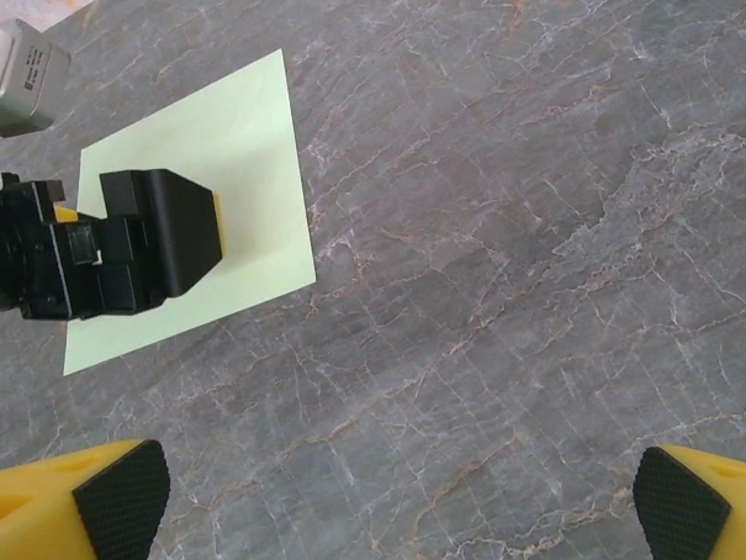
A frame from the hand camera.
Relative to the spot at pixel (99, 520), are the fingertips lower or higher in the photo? higher
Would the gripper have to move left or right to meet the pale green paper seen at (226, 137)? left
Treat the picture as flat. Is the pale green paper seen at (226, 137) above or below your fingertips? above
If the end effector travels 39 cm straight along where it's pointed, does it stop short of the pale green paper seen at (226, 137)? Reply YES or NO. NO
